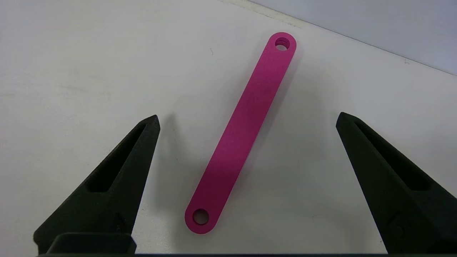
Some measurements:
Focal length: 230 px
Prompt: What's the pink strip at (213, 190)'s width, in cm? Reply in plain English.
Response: The true width of the pink strip at (213, 190) is 1.8 centimeters.

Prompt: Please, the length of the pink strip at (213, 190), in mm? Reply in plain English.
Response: Lengthwise, the pink strip at (213, 190) comes in at around 131 millimeters.

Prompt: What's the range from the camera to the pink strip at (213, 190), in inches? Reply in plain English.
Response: From the viewpoint of this photo, the pink strip at (213, 190) is 5.1 inches away.

